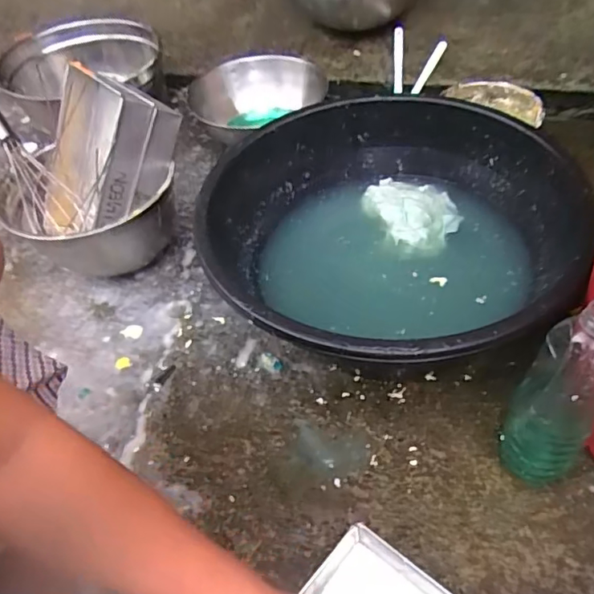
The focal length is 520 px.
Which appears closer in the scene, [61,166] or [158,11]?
[61,166]

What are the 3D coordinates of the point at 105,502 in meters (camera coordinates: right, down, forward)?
(-0.111, 0.123, 0.315)

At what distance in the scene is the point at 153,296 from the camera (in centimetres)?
76.2

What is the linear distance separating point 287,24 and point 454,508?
0.922 meters

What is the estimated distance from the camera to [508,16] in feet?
3.324

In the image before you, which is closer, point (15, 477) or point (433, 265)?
point (15, 477)

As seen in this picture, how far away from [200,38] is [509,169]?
73.5cm

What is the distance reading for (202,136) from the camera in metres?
0.997

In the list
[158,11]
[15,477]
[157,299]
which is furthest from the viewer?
[158,11]

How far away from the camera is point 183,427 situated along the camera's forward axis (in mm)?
620

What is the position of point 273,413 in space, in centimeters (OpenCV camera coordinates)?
(-2.6, 14.0, 61.6)

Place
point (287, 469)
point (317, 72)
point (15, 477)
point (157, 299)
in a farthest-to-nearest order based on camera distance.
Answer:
point (317, 72)
point (157, 299)
point (287, 469)
point (15, 477)

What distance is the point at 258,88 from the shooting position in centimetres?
102.3

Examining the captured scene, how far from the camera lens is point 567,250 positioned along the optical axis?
0.593m

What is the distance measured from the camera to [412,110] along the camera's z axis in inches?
29.10

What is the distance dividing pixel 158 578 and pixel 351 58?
0.944 meters

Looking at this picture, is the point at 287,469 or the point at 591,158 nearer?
the point at 287,469

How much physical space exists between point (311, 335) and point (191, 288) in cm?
31.8

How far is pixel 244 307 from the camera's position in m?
0.527

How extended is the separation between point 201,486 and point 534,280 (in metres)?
0.463

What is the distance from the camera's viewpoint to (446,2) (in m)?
1.021

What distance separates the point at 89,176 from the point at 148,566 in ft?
1.908

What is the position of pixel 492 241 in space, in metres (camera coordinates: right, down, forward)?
(0.267, -0.075, 0.680)
